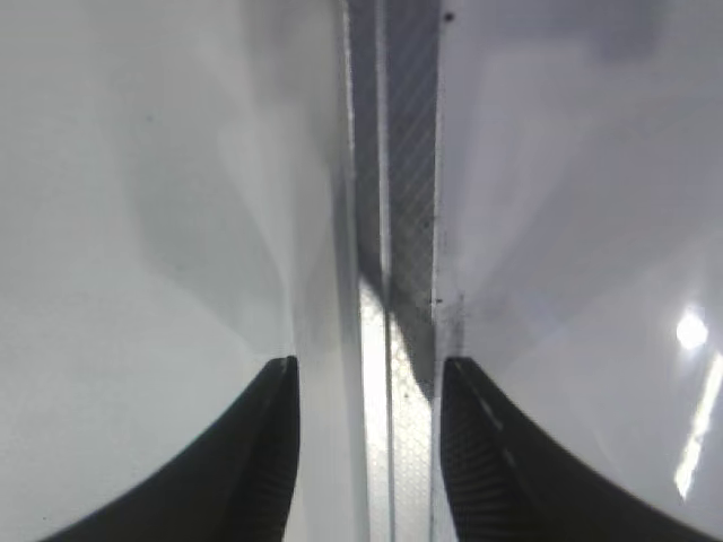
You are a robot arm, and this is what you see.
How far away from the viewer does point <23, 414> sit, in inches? The camera is 5.2 in from point <23, 414>.
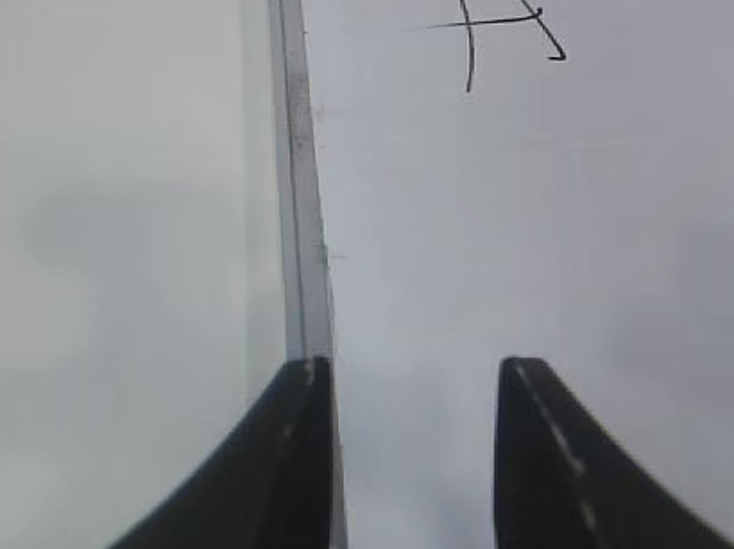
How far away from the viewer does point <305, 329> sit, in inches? The camera is 14.2 in from point <305, 329>.
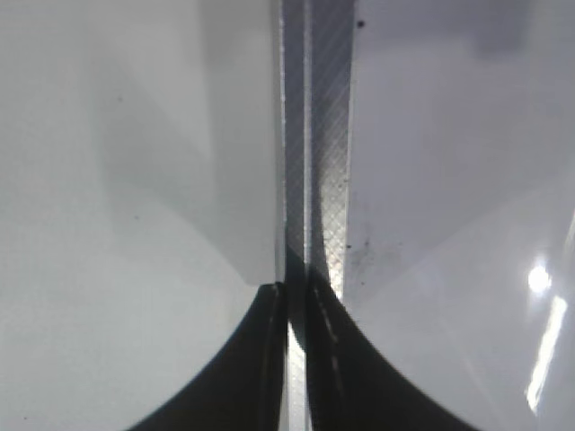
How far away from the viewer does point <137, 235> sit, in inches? The camera is 4.7 in from point <137, 235>.
